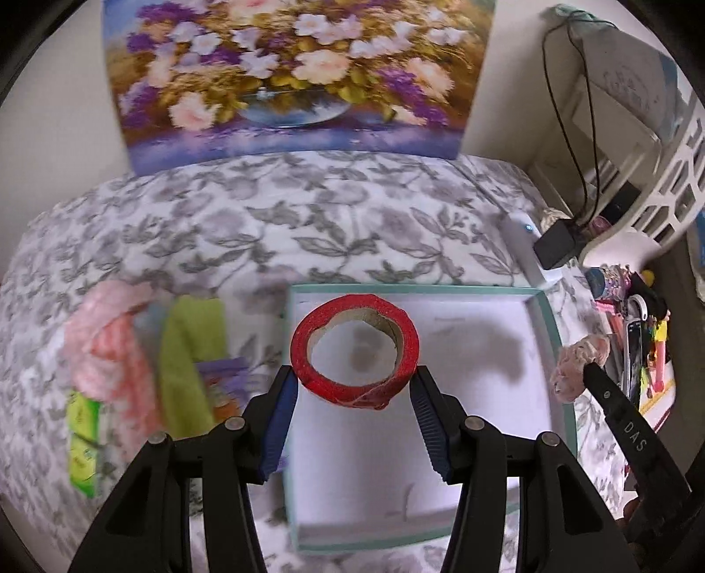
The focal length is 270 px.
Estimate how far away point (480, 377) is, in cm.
24.7
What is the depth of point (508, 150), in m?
0.45
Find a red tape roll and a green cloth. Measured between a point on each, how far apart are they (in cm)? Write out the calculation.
Red tape roll: pixel (370, 309), depth ≈ 12.3 cm
Green cloth: pixel (194, 337), depth ≈ 21.2 cm
Difference across the image ≈ 15.2 cm
Depth difference = 21.2 - 12.3 = 8.9 cm
Distance = √(difference across the image² + depth difference²) = √(15.2² + 8.9²) = 17.6 cm
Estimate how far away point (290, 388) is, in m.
0.10
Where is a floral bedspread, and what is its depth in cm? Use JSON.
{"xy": [241, 229], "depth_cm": 30.2}
